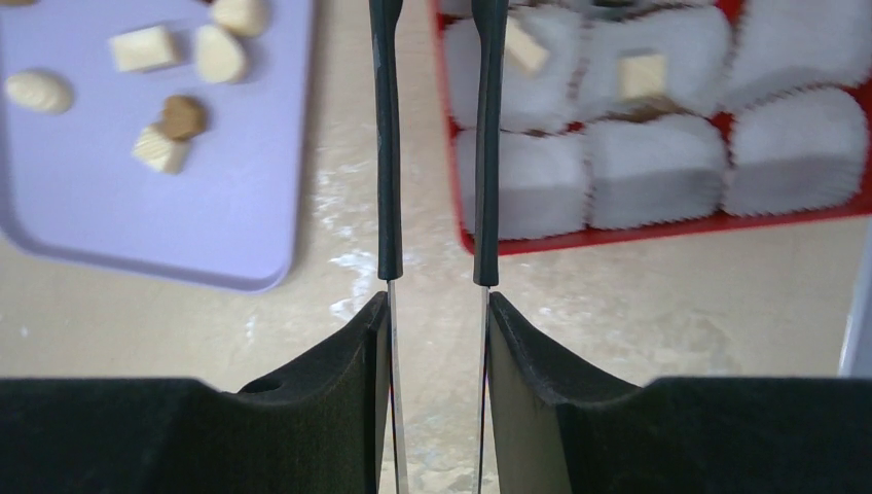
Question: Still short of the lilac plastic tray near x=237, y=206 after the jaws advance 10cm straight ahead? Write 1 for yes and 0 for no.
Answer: 1

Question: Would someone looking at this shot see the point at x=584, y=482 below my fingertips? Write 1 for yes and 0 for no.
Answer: 1

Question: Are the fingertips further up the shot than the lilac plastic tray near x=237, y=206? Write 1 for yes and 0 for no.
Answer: 0

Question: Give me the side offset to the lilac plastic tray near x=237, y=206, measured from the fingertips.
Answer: 14.4cm to the left

